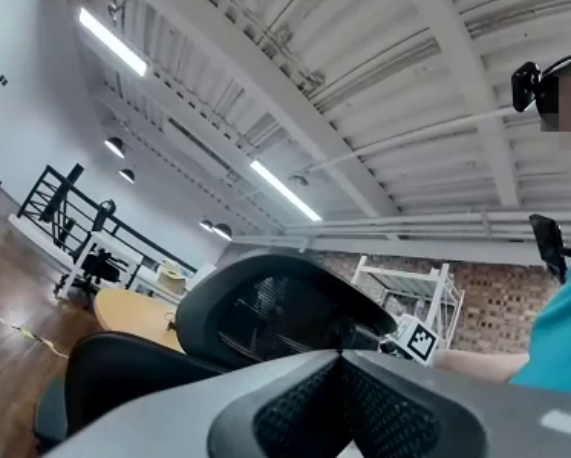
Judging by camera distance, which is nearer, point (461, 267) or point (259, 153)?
point (461, 267)

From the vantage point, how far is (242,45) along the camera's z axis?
2333mm

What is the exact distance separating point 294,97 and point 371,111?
93.4 cm

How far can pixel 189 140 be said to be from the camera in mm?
4492

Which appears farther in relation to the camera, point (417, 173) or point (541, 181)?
point (417, 173)

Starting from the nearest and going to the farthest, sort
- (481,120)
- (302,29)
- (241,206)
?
(481,120) → (302,29) → (241,206)

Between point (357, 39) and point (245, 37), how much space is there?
131.7 centimetres

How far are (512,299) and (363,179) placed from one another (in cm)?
246.1

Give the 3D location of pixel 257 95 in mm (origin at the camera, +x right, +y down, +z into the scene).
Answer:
(-373, -1560, 2578)

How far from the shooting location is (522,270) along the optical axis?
180.5cm

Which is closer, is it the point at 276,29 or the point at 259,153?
the point at 276,29

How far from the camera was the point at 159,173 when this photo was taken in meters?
4.96

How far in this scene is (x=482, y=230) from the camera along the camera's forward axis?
220.4 centimetres

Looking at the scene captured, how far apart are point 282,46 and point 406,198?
2.58 meters

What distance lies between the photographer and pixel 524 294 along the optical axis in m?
1.67

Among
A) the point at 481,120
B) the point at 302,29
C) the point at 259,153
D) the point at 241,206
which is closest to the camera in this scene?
the point at 481,120

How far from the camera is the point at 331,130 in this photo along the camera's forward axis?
2.83 meters

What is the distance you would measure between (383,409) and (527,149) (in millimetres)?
2850

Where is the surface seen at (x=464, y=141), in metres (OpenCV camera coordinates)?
(1.838, -0.966, 1.897)

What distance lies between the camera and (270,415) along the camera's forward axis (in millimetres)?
65

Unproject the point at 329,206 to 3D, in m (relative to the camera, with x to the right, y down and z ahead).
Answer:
(0.775, -0.415, 4.030)

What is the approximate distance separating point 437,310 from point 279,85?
303.5 cm

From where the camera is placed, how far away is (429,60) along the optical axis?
5.131 feet
